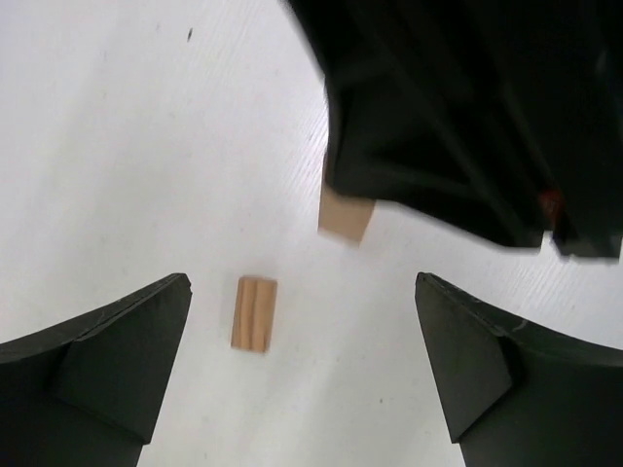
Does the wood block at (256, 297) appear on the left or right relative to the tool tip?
left
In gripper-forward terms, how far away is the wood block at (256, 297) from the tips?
7.8 cm
